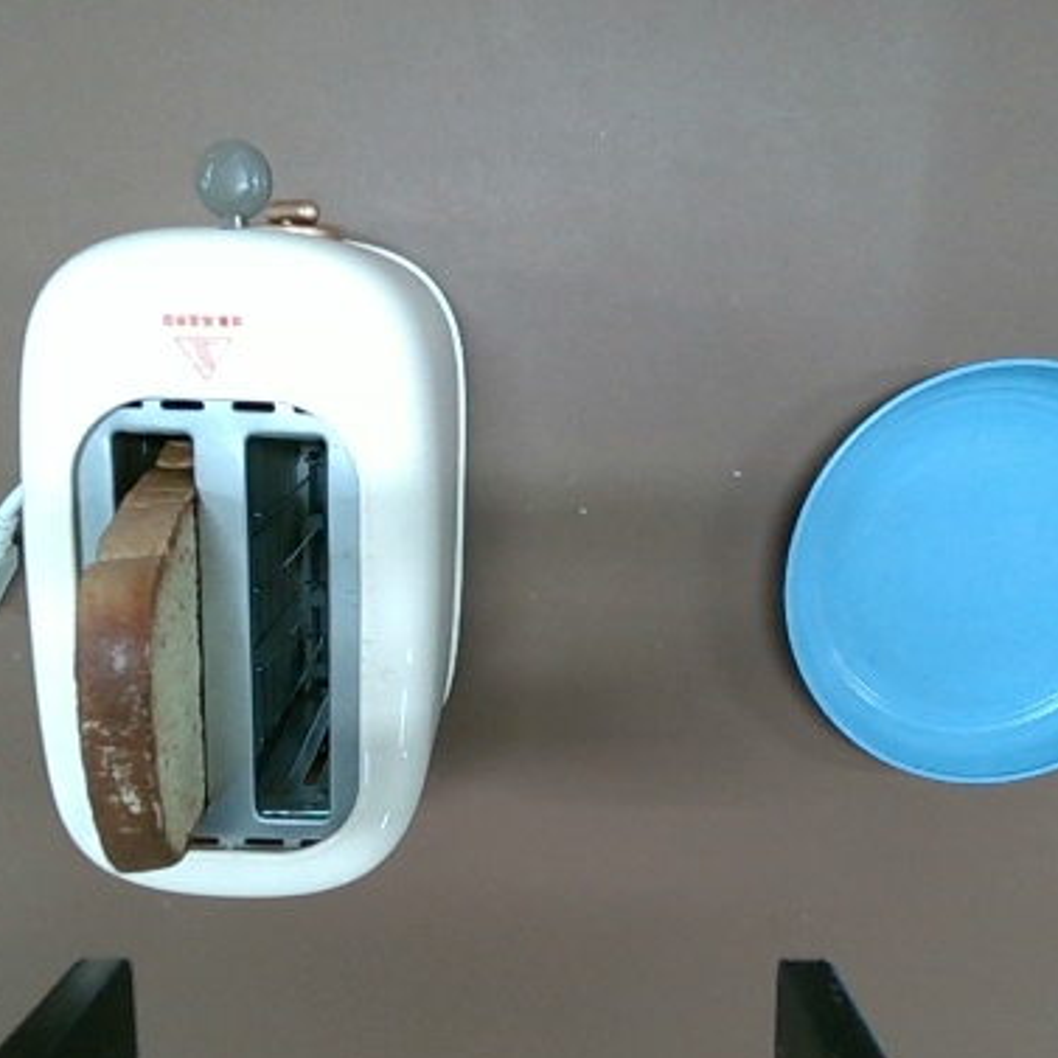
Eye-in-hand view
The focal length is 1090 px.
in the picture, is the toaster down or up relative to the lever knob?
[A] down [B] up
A
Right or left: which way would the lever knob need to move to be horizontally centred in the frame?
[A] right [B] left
A
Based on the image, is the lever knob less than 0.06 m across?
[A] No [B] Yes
B
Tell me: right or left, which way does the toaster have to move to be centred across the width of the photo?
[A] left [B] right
B
